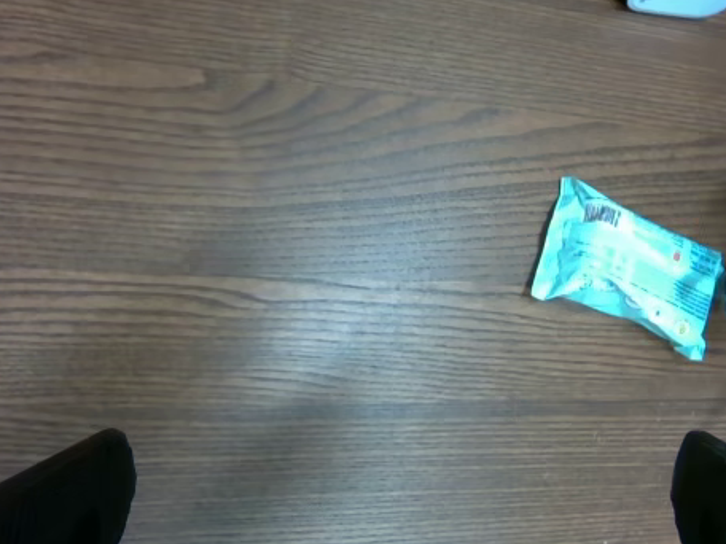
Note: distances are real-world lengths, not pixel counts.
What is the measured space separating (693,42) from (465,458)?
0.353 metres

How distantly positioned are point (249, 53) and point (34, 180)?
0.451 feet

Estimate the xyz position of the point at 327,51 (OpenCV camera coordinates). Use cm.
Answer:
(-2.2, -13.6, 32.3)

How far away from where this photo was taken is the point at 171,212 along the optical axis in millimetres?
294

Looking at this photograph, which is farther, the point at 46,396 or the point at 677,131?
the point at 677,131

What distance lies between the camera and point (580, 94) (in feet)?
1.156

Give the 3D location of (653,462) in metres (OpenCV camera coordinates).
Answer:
(0.192, 0.126, 0.326)

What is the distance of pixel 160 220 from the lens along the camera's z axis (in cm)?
29.3

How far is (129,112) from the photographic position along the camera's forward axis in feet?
0.975

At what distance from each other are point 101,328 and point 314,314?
11.2cm

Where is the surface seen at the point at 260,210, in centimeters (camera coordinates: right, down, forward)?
(-5.8, -3.5, 30.3)

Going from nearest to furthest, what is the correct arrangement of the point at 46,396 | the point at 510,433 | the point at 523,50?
the point at 46,396 < the point at 510,433 < the point at 523,50

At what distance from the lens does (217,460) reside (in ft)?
0.925

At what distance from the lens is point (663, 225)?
35.1 cm

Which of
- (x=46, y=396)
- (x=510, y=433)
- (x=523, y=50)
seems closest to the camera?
(x=46, y=396)

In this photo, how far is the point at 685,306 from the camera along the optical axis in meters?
0.336

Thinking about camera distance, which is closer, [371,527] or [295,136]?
[371,527]

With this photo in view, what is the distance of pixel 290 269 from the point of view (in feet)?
0.988

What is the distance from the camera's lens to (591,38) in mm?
360

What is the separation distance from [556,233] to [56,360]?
0.299 m

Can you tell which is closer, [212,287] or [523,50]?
[212,287]

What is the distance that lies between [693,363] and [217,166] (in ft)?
1.106

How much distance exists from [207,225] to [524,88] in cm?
22.5
